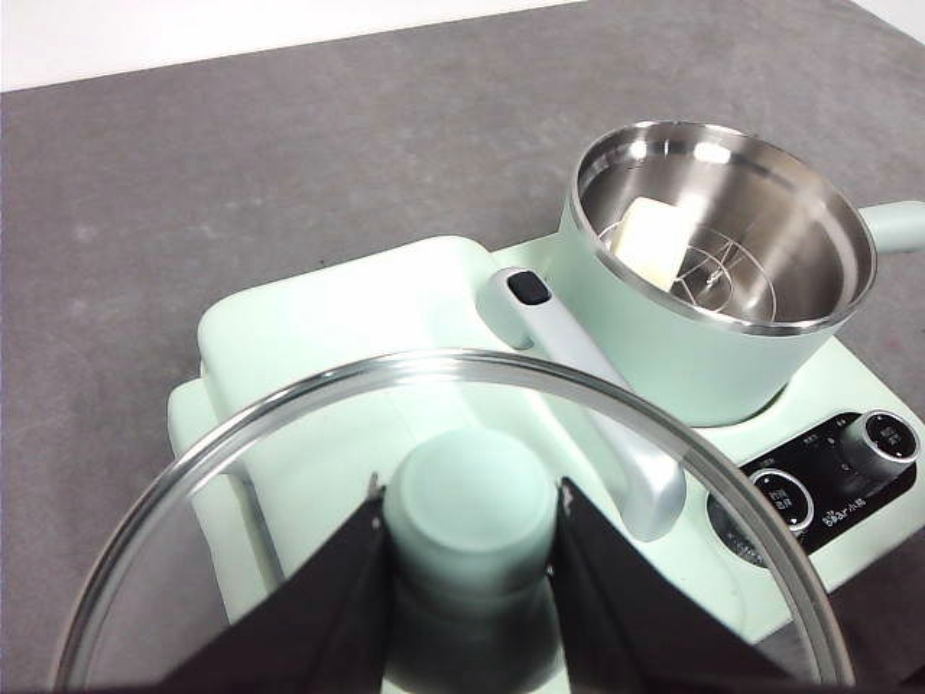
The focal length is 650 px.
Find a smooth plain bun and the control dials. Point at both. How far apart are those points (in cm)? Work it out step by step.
Smooth plain bun: at (651, 243), depth ≈ 35.0 cm
Control dials: at (875, 446), depth ≈ 34.3 cm
Gap across the image ≈ 15.6 cm
Depth gap = 35.0 − 34.3 = 0.7 cm
Straight-line distance = √(gap across the image² + depth gap²) = √(15.6² + 0.7²) = 15.6 cm
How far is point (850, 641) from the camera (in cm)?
35.0
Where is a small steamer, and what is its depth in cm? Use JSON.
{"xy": [719, 266], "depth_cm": 39.6}
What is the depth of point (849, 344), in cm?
48.9
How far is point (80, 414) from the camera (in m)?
0.378
